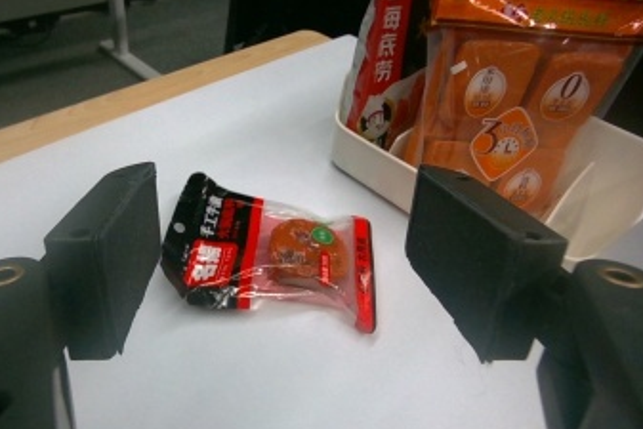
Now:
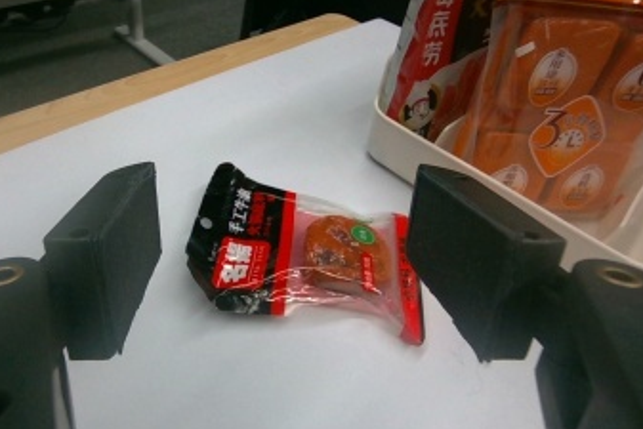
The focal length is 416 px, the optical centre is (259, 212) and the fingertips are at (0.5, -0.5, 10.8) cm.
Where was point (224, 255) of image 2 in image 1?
[195, 256]
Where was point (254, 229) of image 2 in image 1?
[224, 233]
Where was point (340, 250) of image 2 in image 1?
[301, 250]
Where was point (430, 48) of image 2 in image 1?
[381, 66]
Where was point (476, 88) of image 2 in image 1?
[421, 101]
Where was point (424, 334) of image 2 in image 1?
[376, 323]
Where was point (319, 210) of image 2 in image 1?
[284, 214]
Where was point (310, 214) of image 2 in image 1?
[275, 218]
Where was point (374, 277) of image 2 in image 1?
[331, 273]
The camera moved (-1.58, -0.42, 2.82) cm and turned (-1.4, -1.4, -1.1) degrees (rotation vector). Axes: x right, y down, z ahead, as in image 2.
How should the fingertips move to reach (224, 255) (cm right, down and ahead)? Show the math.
In image 1: (195, 256)
Lens distortion: small
Corrected for the turn = (195, 256) rotated by (1.4, 1.4, 1.1) degrees = (205, 244)
Disparity in x = 205 − 224 = -19 px
Pixels from centre = 205 − 259 = -54 px
Depth = (focal length × move right − pixels from centre × move ahead) ÷ disparity = (416 × (-1.58) − (-54) × 2.82) ÷ (-19) = (-657.28 − (-152.28)) ÷ (-19) = -505 ÷ (-19) = 26.6 cm
Right of the camera = (x − centre x) × depth ÷ focal length = (224 − 259) × 26.6 ÷ 416 = -2.2 cm
Down from the camera = (y − centre y) × depth ÷ focal length = (255 − 212) × 26.6 ÷ 416 = 2.7 cm
From the fingertips = (right, down, depth) − fingertips = (-2.2, 2.7, 26.6) − (0.5, -0.5, 10.8) = (-2.7, 3.2, 15.8) cm
Between the fingers? no
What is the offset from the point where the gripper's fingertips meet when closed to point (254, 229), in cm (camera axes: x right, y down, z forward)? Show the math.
In image 1: (224, 233)
Lens distortion: small
Corrected for the turn = (224, 233) rotated by (1.4, 1.4, 1.1) degrees = (234, 222)
Disparity in x = 234 − 254 = -20 px
Pixels from centre = 234 − 259 = -25 px
Depth = (focal length × move right − pixels from centre × move ahead) ÷ disparity = (416 × (-1.58) − (-25) × 2.82) ÷ (-20) = (-657.28 − (-70.5)) ÷ (-20) = -586.78 ÷ (-20) = 29.3 cm
Right of the camera = (x − centre x) × depth ÷ focal length = (254 − 259) × 29.3 ÷ 416 = -0.4 cm
Down from the camera = (y − centre y) × depth ÷ focal length = (229 − 212) × 29.3 ÷ 416 = 1.2 cm
From the fingertips = (right, down, depth) − fingertips = (-0.4, 1.2, 29.3) − (0.5, -0.5, 10.8) = (-0.9, 1.7, 18.5) cm
Between the fingers? no
